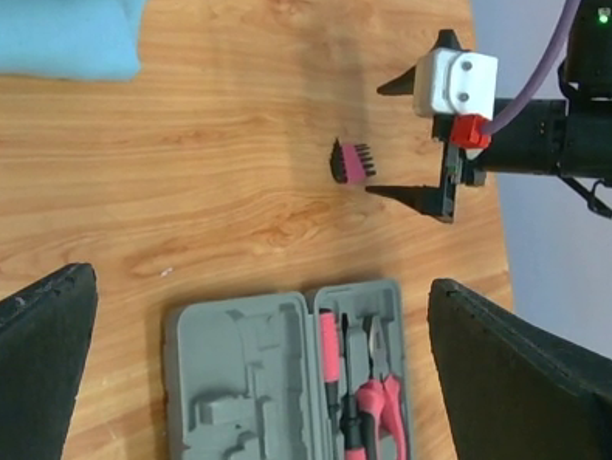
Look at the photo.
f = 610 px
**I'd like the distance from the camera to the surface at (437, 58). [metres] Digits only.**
0.380

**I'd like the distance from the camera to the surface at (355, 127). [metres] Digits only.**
0.572

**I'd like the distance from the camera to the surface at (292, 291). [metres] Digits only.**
0.454

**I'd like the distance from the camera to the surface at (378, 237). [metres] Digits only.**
0.584

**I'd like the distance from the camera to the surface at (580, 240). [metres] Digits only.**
0.799

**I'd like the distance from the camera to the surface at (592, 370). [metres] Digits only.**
0.091

